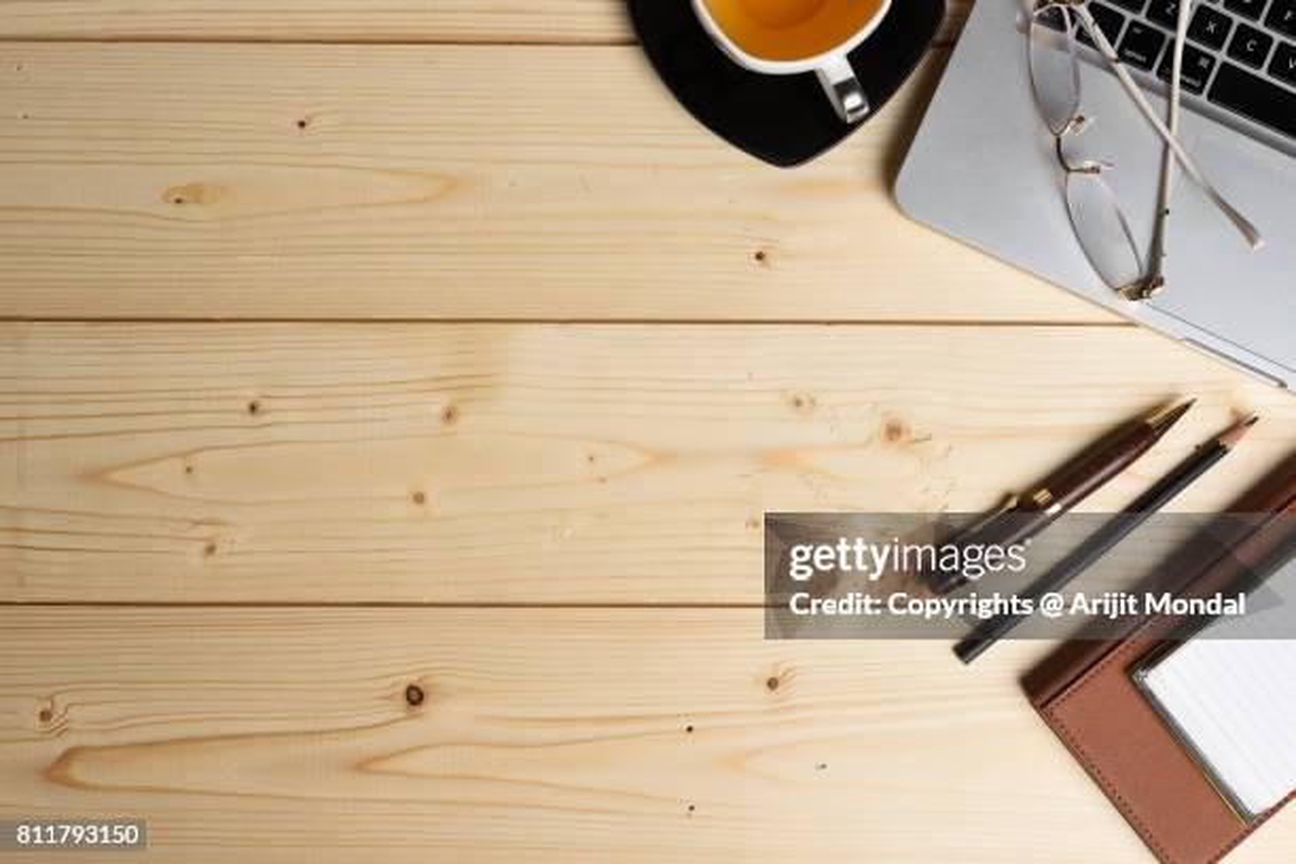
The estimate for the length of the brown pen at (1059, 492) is 5.3 inches.
